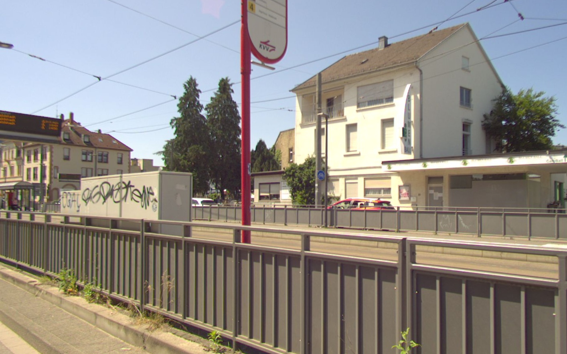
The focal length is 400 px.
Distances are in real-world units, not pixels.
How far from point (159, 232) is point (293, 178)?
28.2m

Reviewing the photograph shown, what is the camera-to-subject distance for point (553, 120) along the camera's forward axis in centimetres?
2851

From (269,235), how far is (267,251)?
3.25 metres

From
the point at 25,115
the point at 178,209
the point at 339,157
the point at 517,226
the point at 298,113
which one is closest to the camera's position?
the point at 178,209

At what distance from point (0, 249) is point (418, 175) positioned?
22499mm

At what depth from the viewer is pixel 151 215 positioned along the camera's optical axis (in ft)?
13.1

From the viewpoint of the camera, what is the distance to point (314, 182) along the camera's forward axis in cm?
3070

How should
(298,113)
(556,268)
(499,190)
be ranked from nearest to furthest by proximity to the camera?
(556,268) < (499,190) < (298,113)

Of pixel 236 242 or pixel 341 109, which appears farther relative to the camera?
pixel 341 109

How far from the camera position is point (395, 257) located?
9.95 metres

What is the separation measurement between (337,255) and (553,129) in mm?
26968

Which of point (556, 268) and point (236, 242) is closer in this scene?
point (556, 268)

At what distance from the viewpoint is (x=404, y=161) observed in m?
23.7

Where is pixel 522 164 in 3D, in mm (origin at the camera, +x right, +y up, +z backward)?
(11868, 598, -19206)

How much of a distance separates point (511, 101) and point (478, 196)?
37.5 ft

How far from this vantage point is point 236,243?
44.5 ft

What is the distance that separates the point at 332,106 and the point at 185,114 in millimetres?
22351

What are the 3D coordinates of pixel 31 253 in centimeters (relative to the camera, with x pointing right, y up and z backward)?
(-390, -116, -643)

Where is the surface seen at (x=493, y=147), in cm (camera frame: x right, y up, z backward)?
(1647, 221, -3043)

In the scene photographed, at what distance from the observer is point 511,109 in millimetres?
28425

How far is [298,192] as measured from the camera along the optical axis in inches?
1257

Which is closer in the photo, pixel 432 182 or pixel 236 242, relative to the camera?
pixel 236 242

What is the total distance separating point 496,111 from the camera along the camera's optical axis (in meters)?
29.7
